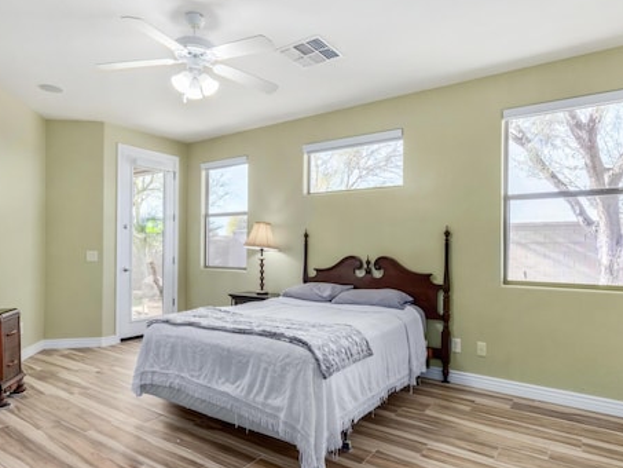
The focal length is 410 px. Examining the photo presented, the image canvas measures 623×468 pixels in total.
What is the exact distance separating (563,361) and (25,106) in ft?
18.7

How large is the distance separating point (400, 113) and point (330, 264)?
5.62 ft

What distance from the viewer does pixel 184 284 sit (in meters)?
5.87

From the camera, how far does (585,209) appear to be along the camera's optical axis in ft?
11.1

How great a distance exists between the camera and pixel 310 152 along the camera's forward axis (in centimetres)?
480

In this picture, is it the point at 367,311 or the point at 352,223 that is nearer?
the point at 367,311

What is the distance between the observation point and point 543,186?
3536mm

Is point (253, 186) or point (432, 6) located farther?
point (253, 186)

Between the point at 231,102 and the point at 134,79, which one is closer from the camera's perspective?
the point at 134,79

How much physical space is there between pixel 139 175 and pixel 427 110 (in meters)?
3.69

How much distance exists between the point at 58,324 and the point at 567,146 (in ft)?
18.2

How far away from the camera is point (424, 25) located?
292cm

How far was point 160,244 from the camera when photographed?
5.61 meters

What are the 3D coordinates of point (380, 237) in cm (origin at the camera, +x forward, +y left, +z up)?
(423, -69, -4)

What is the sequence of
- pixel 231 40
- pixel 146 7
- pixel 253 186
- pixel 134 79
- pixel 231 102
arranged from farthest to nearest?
pixel 253 186 → pixel 231 102 → pixel 134 79 → pixel 231 40 → pixel 146 7

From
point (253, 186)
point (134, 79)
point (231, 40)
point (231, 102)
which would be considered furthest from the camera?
point (253, 186)

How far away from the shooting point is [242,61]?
3379 mm

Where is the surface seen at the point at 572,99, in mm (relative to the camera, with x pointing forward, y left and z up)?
(3404, -2045, 1048)

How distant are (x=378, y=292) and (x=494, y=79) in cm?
212

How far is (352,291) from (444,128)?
1.74 m

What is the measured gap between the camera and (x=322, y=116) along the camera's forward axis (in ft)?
15.5

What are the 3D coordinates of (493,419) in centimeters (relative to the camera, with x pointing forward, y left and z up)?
(300, -131, -134)

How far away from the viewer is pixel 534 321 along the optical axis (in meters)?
3.46
